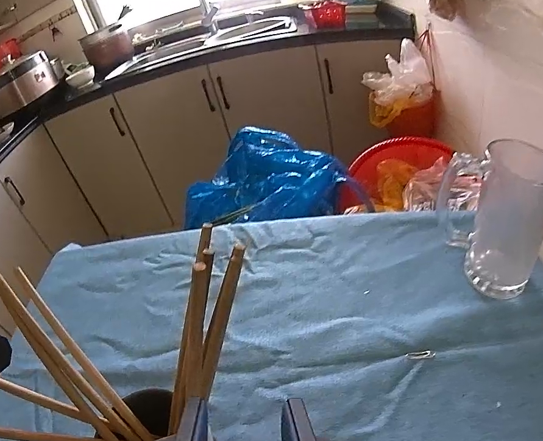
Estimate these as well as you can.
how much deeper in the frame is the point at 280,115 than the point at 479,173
102.1 cm behind.
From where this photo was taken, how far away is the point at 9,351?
14.7 cm or so.
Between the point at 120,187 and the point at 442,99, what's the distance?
Just about 130.9 cm.
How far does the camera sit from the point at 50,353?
About 18.4 cm.
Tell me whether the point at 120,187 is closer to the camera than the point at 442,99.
nope
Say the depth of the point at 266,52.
Its depth is about 119.4 cm.
